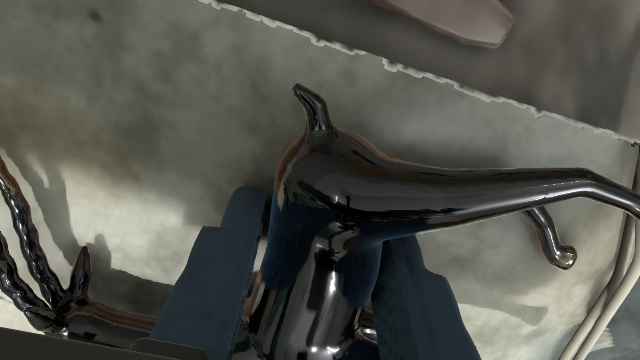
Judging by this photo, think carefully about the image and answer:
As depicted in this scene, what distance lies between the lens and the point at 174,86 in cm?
13.4

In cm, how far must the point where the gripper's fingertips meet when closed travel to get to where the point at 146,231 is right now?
5.7

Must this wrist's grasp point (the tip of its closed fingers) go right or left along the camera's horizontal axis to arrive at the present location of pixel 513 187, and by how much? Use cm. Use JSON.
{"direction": "right", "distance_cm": 4.5}

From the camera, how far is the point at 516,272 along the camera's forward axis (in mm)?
157

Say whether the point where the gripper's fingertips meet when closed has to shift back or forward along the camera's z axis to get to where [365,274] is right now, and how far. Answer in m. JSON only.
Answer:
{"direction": "back", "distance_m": 0.029}

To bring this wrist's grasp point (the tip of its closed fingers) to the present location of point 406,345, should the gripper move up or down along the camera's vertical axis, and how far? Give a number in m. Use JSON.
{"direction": "down", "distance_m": 0.020}

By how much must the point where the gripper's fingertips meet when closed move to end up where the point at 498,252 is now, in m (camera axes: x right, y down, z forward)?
(0.060, 0.008, 0.002)

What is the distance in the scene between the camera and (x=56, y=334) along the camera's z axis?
13.8 cm

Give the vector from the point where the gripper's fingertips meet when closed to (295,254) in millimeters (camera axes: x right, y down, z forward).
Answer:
(-6, 3, -34)

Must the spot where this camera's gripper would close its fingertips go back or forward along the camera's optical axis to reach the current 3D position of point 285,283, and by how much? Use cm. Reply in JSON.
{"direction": "back", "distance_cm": 3.0}

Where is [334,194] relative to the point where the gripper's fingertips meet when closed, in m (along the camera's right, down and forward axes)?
(0.004, -0.013, -0.044)

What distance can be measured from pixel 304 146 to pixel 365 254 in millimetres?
32

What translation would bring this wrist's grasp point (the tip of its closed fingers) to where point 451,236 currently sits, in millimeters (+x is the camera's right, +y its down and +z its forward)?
(44, 3, 1)

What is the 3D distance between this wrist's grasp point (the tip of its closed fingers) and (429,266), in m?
0.04

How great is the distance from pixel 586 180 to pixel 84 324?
0.14 metres

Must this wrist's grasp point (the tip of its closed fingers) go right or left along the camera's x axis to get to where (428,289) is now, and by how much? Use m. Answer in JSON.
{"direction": "right", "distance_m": 0.027}

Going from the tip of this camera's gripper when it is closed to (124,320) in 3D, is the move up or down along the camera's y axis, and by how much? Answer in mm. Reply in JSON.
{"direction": "down", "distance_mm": 28}

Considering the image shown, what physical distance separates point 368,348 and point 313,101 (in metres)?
0.07

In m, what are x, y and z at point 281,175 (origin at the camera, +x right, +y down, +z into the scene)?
(-0.010, -0.001, 0.118)

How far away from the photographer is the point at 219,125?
5.46 inches
